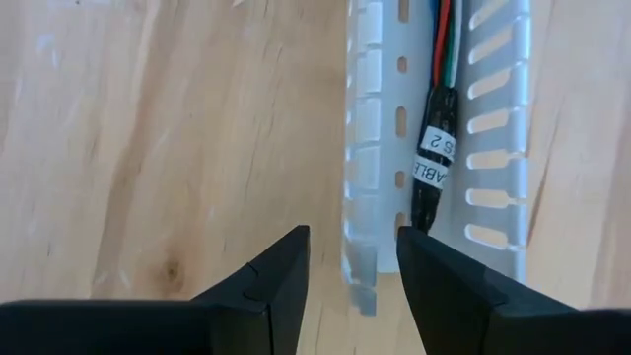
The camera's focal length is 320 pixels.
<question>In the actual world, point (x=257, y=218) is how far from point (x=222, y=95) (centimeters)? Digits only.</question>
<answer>5.2</answer>
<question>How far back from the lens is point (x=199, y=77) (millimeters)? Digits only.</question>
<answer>128</answer>
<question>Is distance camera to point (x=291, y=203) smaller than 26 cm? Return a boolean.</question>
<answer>True</answer>
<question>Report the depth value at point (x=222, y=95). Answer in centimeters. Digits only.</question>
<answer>12.9</answer>
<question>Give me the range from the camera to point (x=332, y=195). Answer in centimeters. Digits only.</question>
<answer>13.3</answer>
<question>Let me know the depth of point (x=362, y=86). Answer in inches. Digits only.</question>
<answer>4.6</answer>
